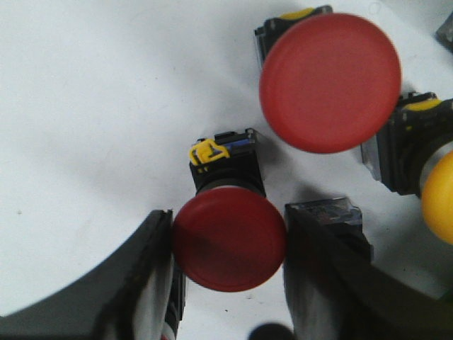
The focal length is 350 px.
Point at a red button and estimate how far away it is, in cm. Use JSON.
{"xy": [330, 81], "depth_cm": 9.5}
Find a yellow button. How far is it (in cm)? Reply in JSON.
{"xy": [437, 190], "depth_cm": 10.6}
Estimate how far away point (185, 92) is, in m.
0.17
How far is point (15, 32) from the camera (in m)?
0.16
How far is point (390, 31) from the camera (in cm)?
16.2
